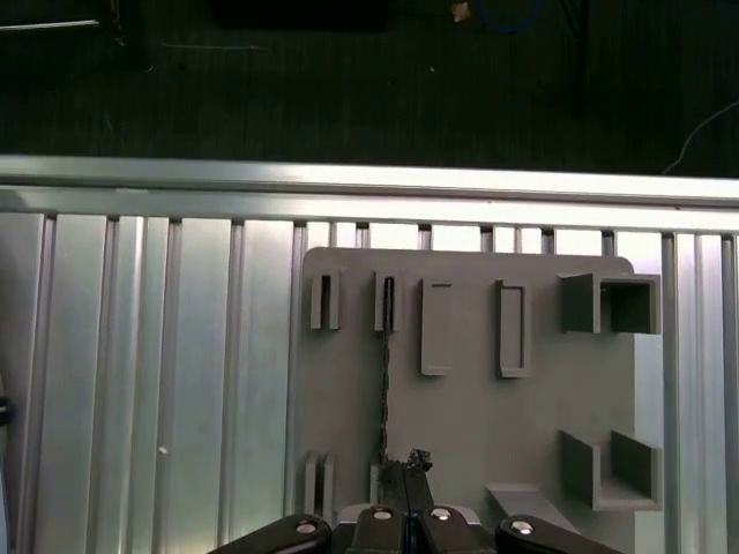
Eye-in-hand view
1. Compute the depth of the grey plastic block at [463, 416] in camera coordinates. Report lengths in centimeters. Answer in JSON.
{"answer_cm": 27.9}
2. Which of these two is further from the camera: the spot at pixel [348, 83], the spot at pixel [232, 424]? Answer in JSON.
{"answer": "spot at pixel [348, 83]"}
3. depth from camera for the spot at pixel [632, 54]
Report lengths in centimeters. Answer in JSON.
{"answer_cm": 115.2}
4. If I'm looking through this camera, how far away is the spot at pixel [679, 40], in centimeters? Answer in JSON.
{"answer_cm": 115.9}
5. What depth does the camera see the spot at pixel [576, 298] at, in centimeters? Answer in JSON.
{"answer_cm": 26.5}
6. What's the z-distance of the spot at pixel [673, 192] from the camera, in centimeters? Answer in JSON.
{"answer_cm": 29.6}
